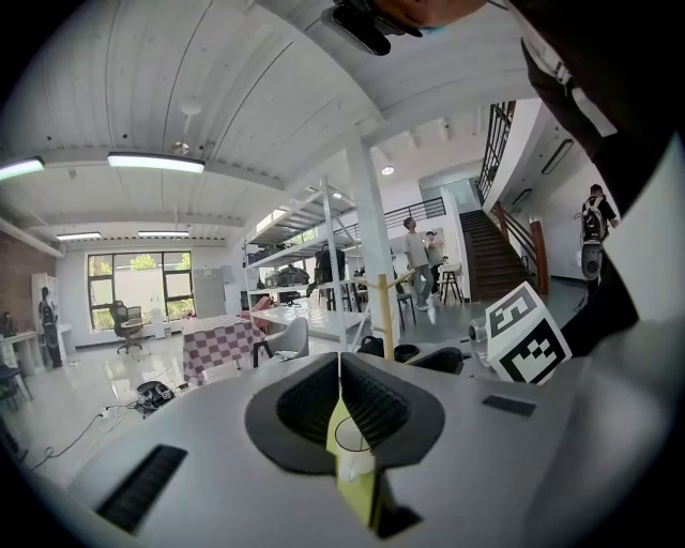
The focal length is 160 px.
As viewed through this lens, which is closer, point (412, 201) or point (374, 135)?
point (374, 135)

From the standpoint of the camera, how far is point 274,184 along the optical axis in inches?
95.93

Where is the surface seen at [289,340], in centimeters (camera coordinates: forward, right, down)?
(123.9, -42.2, 54.8)

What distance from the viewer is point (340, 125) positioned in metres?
1.579

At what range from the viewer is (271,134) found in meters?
1.528

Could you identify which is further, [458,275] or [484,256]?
[484,256]

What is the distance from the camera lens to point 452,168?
550.3cm

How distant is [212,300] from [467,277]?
6.544 m

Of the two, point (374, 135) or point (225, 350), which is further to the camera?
point (374, 135)

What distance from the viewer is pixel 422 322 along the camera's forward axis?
86.87 inches

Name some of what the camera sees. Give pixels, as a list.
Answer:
- cup [353,434]

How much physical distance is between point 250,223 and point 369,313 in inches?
142.99

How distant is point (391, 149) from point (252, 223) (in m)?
5.135

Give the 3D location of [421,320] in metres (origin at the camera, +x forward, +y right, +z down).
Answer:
(2.283, 1.236, 0.712)

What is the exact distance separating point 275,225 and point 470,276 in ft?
10.946

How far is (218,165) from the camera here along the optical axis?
169.2 cm

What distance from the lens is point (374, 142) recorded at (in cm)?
163.6

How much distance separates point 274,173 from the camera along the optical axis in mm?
2330
